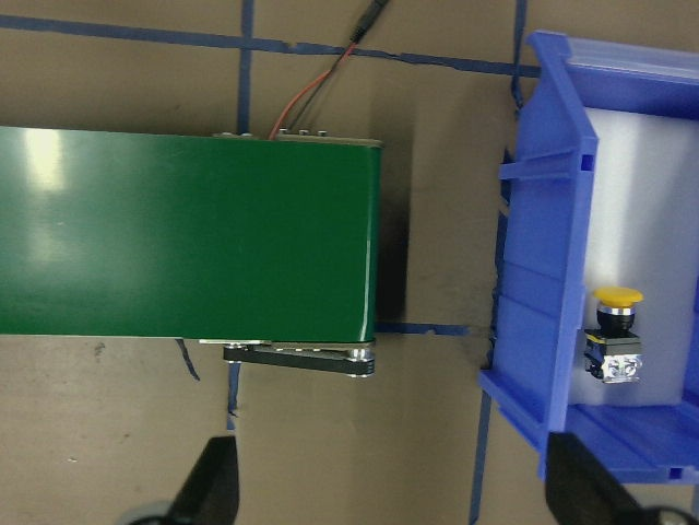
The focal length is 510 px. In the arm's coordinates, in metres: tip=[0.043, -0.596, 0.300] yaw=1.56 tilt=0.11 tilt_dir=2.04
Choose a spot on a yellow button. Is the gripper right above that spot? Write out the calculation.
Yellow button: pixel (613, 295)
Where the gripper would land: (337, 320)
Error right in the picture ≈ 0.236 m
Error up in the picture ≈ 0.009 m
Picture right, in the arm's axes = (cos(yaw), sin(yaw)) = (cos(1.56), sin(1.56)) = (0.011, 1.000)
Picture up, in the arm's axes = (-sin(yaw), cos(yaw)) = (-1.000, 0.011)
Move = error right × picture right + error up × picture up = 0.236 × (0.011, 1.000) + 0.009 × (-1.000, 0.011) = (-0.006, 0.236) m
Goal = tip + move = (0.043, -0.596) + (-0.006, 0.236) = (0.037, -0.360) m
Length of the move = √((-0.006)² + 0.236²) = 0.236 m
Lined up (within 0.02 m)? 0.236 ≥ 0.02, so no
